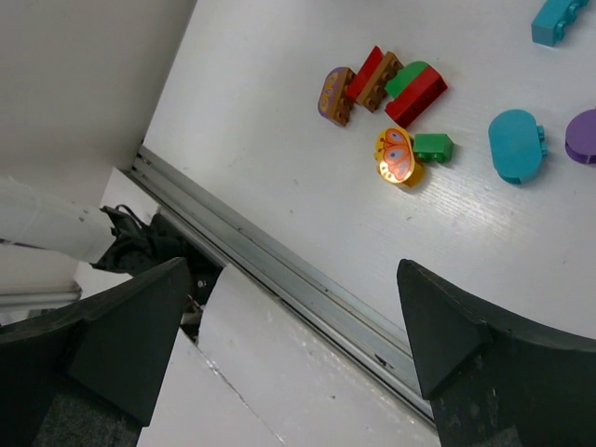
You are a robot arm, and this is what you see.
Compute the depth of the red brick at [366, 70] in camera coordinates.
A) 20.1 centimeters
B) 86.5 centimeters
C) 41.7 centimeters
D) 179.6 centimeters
C

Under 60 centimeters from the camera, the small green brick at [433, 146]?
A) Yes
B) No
A

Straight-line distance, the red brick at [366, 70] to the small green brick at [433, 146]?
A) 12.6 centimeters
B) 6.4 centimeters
A

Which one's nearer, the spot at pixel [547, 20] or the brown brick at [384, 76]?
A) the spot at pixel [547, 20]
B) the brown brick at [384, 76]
A

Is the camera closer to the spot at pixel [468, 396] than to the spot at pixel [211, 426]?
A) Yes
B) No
A

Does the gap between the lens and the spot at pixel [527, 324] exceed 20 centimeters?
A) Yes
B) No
B

